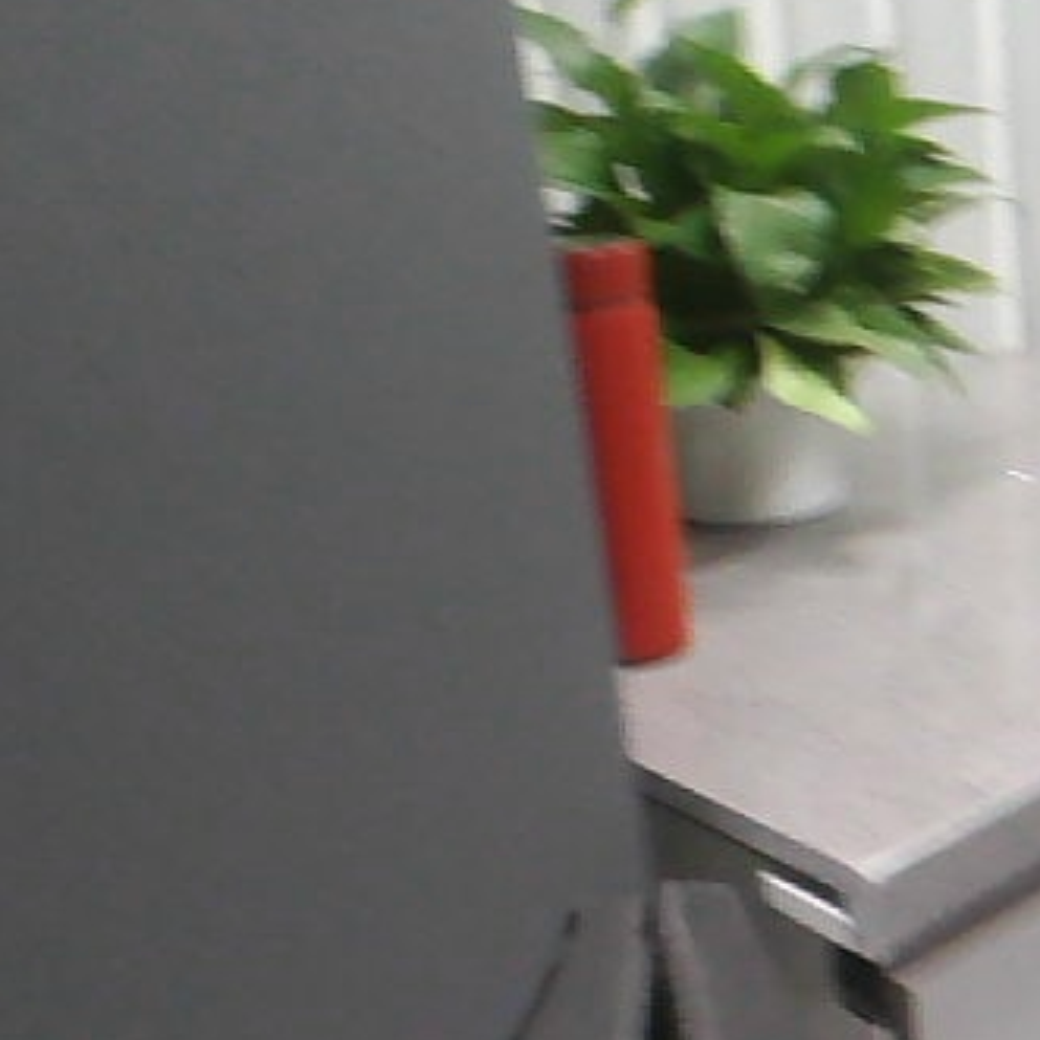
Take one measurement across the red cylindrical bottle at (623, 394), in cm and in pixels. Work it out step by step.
True span ~ 23.7 cm
Endpoints: (603, 242), (660, 659)
Span in pixels = sqrt((660 - 603)**2 + (659 - 242)**2) = 421 px
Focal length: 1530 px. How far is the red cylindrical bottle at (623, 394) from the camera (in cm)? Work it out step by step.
Distance = focal length * true span / span in pixels = 1530 * 23.7 / 421 = 86.1 cm
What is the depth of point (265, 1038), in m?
0.476
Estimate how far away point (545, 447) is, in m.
0.507
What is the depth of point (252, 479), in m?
0.441
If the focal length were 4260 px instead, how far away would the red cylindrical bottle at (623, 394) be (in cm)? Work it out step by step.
Distance = focal length * true span / span in pixels = 4260 * 23.7 / 421 = 239.8 cm
